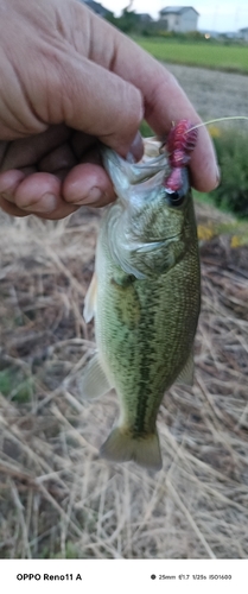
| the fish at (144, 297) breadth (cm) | 6.6 |
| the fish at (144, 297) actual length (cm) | 19.3 |
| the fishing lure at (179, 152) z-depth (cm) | 46.8 |
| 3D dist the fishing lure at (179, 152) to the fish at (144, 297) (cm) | 9.6 |
